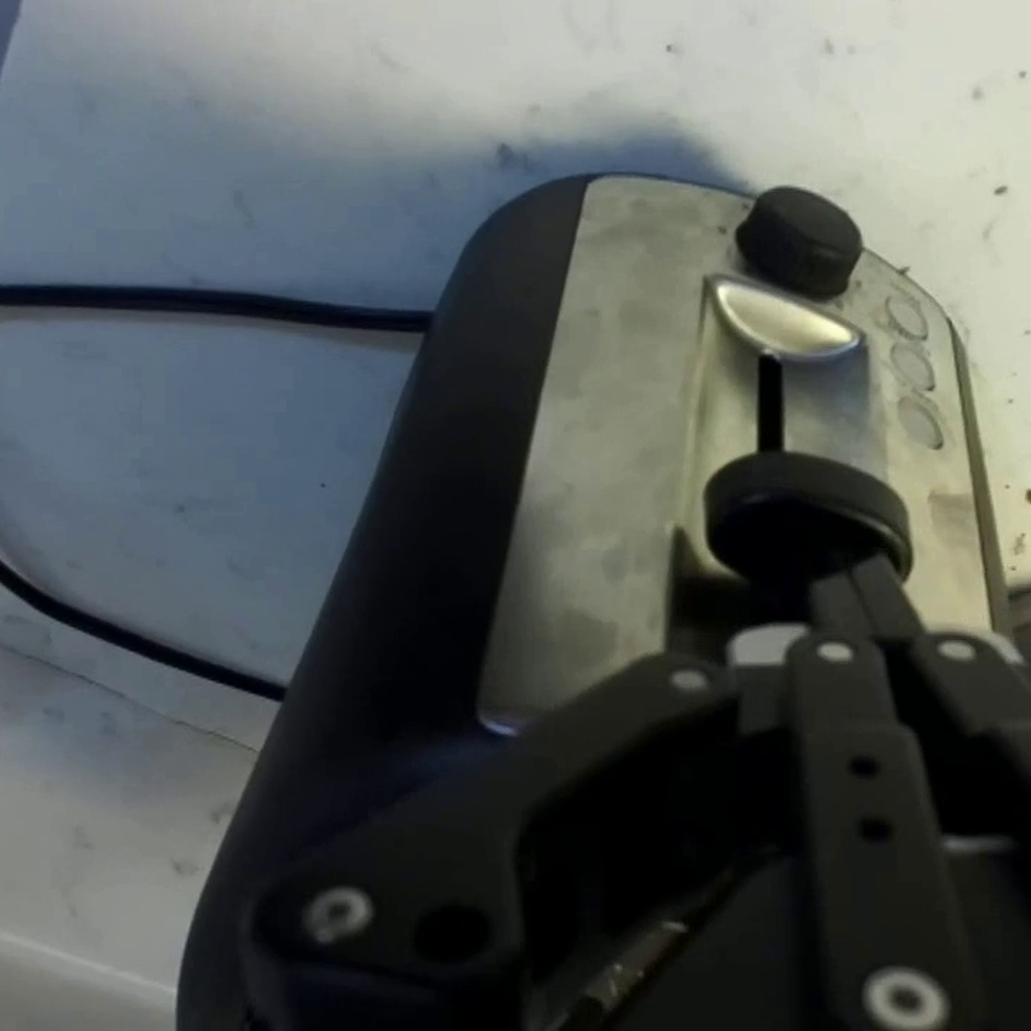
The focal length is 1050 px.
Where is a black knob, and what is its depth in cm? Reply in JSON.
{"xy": [801, 241], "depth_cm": 23.4}
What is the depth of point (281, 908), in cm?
8.6
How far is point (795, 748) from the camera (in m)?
0.103
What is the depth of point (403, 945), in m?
0.085
